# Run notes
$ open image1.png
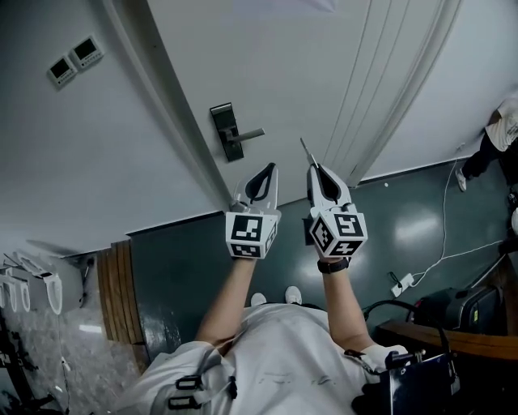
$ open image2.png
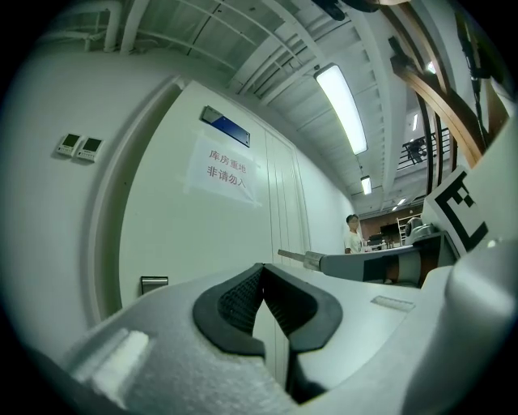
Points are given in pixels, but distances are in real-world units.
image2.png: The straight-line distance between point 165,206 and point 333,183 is 223.7cm.
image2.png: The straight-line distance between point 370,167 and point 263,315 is 303.4cm.
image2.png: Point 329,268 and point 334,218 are 158.1cm apart.
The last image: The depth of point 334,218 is 143.1cm.
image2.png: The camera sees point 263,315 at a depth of 41.4cm.
